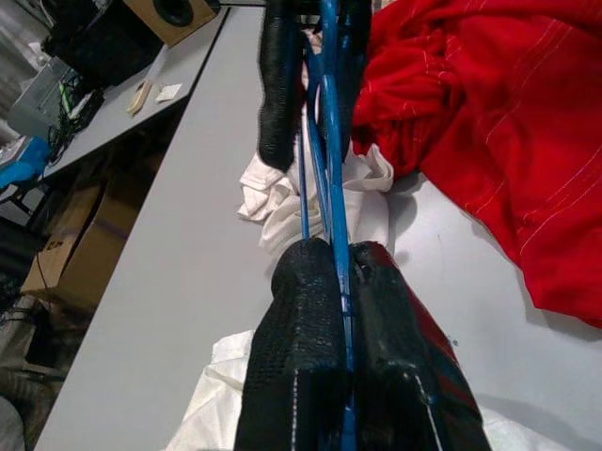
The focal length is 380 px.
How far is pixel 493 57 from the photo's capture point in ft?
1.125

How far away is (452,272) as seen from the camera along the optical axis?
300mm

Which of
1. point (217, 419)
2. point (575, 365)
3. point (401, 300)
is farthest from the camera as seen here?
point (217, 419)

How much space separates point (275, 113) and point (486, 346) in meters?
0.218

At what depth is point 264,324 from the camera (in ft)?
0.218

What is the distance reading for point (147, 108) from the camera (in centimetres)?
101.1

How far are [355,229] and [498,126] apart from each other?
14.5cm

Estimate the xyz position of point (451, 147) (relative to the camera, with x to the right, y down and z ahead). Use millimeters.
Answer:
(130, -71, 341)

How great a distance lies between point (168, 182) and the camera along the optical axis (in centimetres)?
69.0

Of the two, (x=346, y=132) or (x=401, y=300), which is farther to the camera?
(x=346, y=132)

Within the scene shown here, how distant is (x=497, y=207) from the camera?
0.295 metres

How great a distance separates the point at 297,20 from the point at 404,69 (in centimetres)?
28.6

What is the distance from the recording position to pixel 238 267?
0.452 m

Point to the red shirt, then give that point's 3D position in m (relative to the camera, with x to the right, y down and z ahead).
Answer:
[489, 123], at (0.154, -0.086, 0.318)

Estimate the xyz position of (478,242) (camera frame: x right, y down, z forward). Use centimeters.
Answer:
(13.6, 1.3, 30.0)

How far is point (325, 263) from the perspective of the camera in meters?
0.078

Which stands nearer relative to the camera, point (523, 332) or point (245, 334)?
point (523, 332)

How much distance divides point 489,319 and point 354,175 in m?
0.173
